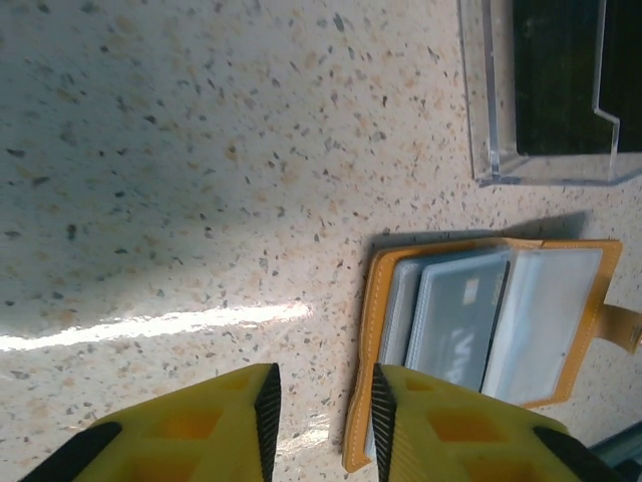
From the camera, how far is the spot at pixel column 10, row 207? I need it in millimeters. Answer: 93 millimeters
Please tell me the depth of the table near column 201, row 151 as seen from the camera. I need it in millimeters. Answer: 111 millimeters
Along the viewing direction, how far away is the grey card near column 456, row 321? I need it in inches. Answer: 6.6 inches
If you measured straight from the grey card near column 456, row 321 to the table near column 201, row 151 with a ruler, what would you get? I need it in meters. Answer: 0.124 meters
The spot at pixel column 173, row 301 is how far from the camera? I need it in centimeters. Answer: 11.9 centimeters
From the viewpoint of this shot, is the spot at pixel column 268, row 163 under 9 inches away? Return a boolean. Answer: true
